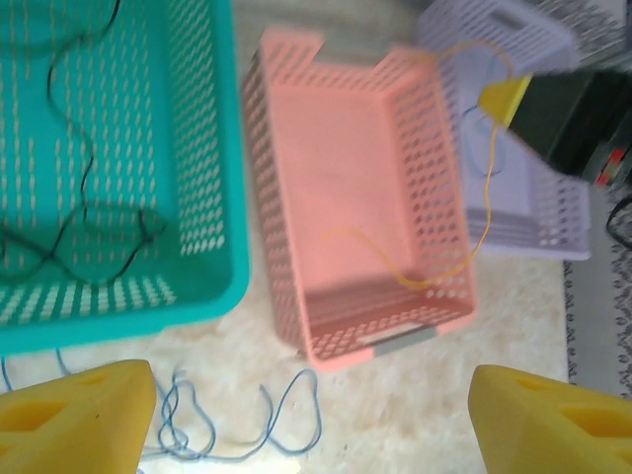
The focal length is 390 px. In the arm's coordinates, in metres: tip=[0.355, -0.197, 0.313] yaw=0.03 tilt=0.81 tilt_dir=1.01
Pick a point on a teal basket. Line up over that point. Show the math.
Teal basket: at (150, 89)
Where the gripper would land: (144, 332)
Error right in the image ≈ -0.017 m
Error up in the image ≈ 0.217 m
Image right, in the arm's axes = (cos(yaw), sin(yaw)) = (cos(0.03), sin(0.03)) = (1.000, 0.030)
Image up, in the arm's axes = (-sin(yaw), cos(yaw)) = (-0.030, 1.000)
Move = error right * image right + error up * image up = -0.017 * (1.000, 0.030) + 0.217 * (-0.030, 1.000) = (-0.024, 0.216) m
Goal = tip + move = (0.355, -0.197) + (-0.024, 0.216) = (0.331, 0.019) m
Distance to move = sqrt((-0.024)^2 + 0.216^2) = 0.217 m
Lined up before the move (within 0.02 m)? 0.217 >= 0.02, so no
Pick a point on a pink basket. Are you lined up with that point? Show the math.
Pink basket: at (352, 150)
Where the gripper would land: (144, 332)
Error right in the image ≈ 0.206 m
Error up in the image ≈ 0.205 m
Image right, in the arm's axes = (cos(yaw), sin(yaw)) = (cos(0.03), sin(0.03)) = (1.000, 0.030)
Image up, in the arm's axes = (-sin(yaw), cos(yaw)) = (-0.030, 1.000)
Move = error right * image right + error up * image up = 0.206 * (1.000, 0.030) + 0.205 * (-0.030, 1.000) = (0.200, 0.211) m
Goal = tip + move = (0.355, -0.197) + (0.200, 0.211) = (0.555, 0.014) m
Distance to move = sqrt(0.200^2 + 0.211^2) = 0.291 m
Lined up (within 0.02 m)? 0.291 >= 0.02, so no
